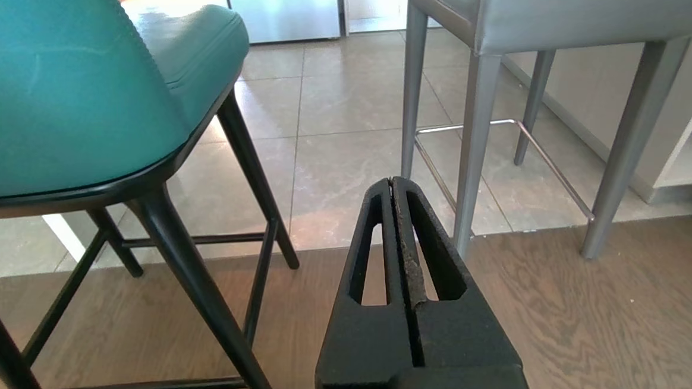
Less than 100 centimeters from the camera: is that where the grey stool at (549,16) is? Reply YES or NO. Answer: YES
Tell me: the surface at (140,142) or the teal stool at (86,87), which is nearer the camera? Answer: The teal stool at (86,87)
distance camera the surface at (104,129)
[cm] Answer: About 32.3 centimeters
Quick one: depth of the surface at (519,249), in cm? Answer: About 97.9 centimeters
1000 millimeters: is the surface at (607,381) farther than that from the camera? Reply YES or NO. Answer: NO
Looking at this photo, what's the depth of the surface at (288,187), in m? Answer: About 1.254 meters
